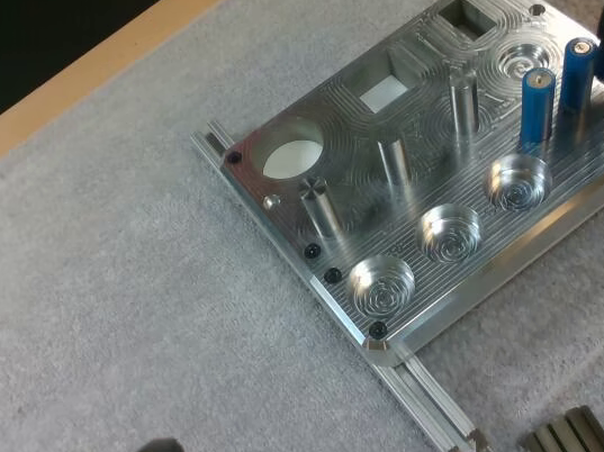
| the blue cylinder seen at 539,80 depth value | 15in |
